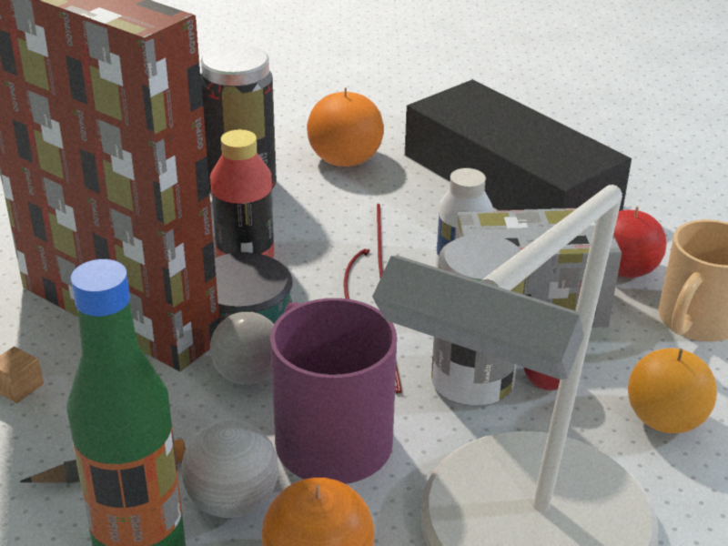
> camera to pixel column 195, row 444 distance pls
In mm, please.
approximately 769 millimetres
> Of the two, the mug at column 697, row 281 and the jar at column 238, row 100, which one is farther back?
the jar
> What's the depth of the bottle at column 121, row 420 in this frame? In mm, please.
approximately 659 millimetres
> I want to know how far pixel column 511, row 484 is from the camera. In mm, please.
approximately 797 millimetres
> What's the z-distance of pixel column 256, row 283 from the camera? In mm, please.
approximately 956 millimetres
> checking depth order, pixel column 35, row 214 or pixel column 196, row 54 nearer the camera?
pixel column 196, row 54
> Which one is more distant from the lens: pixel column 306, row 229 or pixel column 108, row 439?
pixel column 306, row 229
